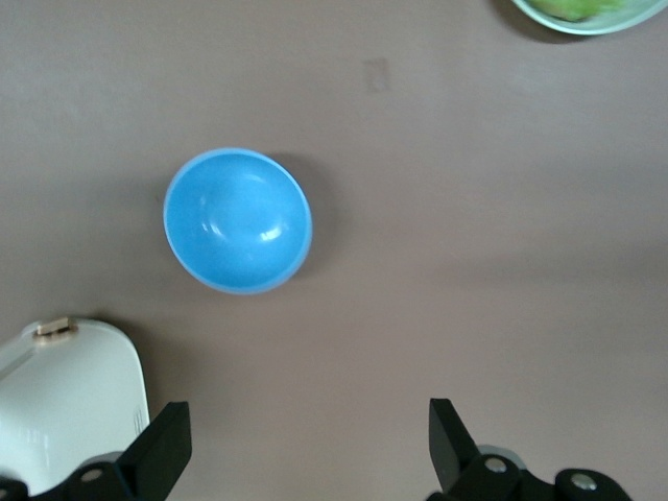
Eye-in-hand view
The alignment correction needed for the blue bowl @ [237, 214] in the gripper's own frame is 91 mm left and 81 mm up.
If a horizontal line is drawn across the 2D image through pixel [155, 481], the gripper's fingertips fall above it.
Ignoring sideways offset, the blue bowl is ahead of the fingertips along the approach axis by 254 mm.
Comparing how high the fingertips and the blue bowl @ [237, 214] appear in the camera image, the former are lower.
